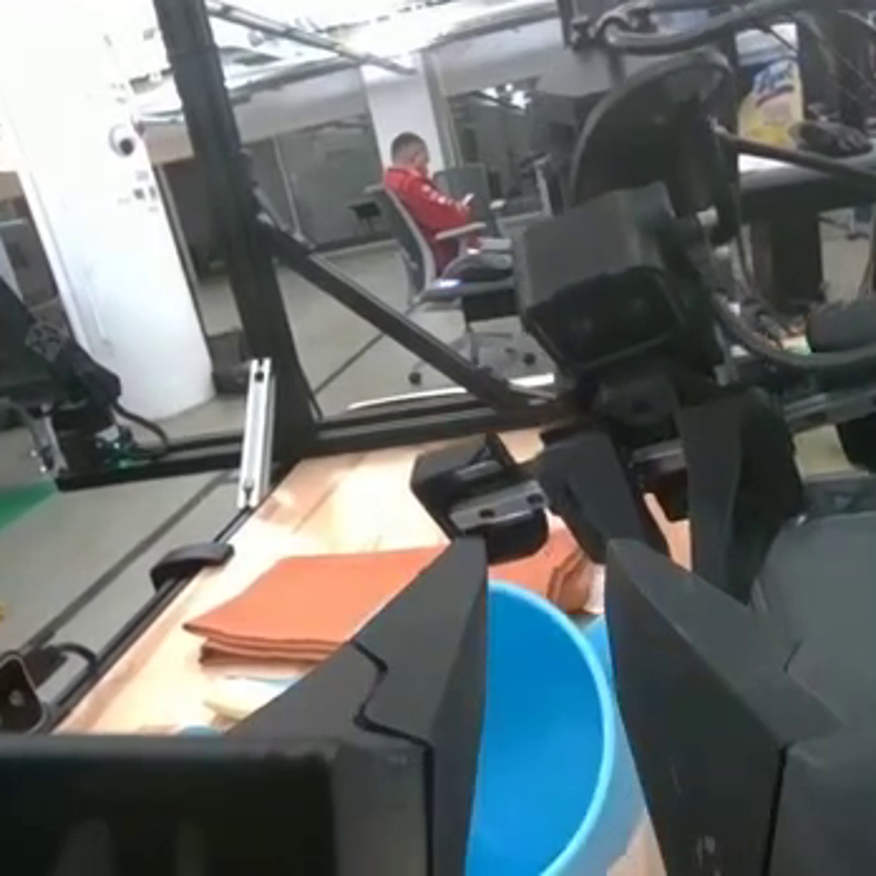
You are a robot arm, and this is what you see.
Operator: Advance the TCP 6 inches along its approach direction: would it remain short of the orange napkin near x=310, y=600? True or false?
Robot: true
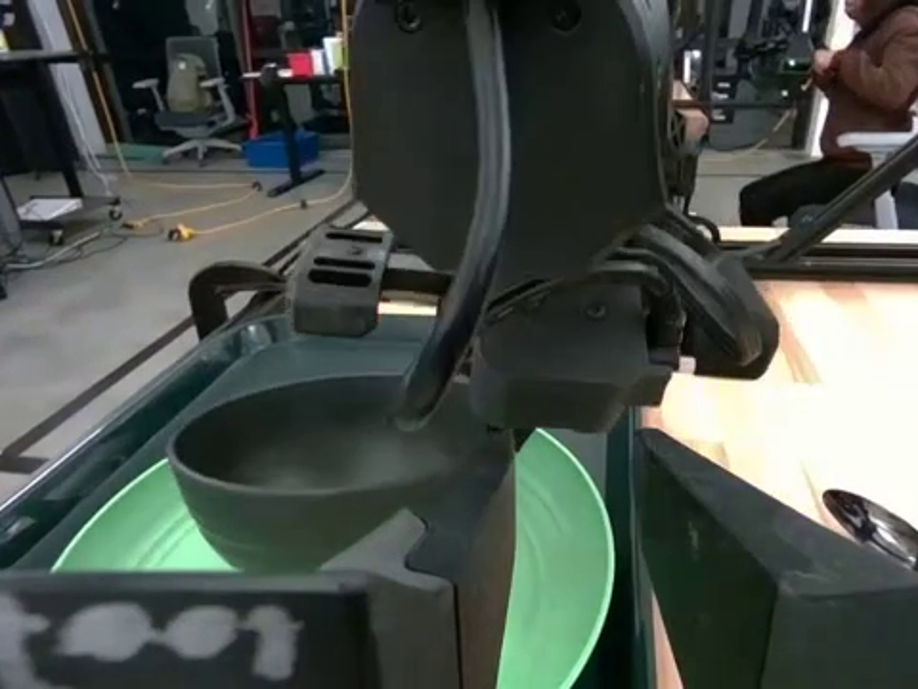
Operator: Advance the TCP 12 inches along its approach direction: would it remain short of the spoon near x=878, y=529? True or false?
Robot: false
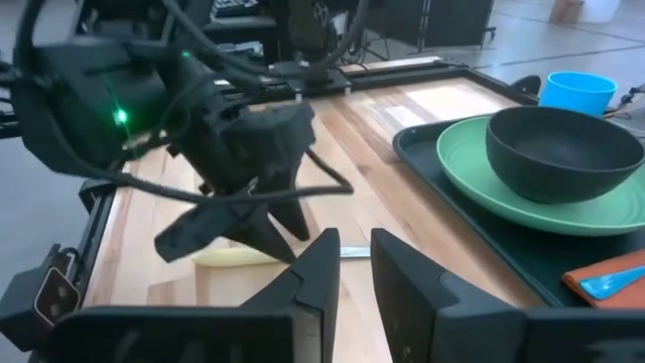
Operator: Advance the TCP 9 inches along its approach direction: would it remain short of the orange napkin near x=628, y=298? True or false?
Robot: false
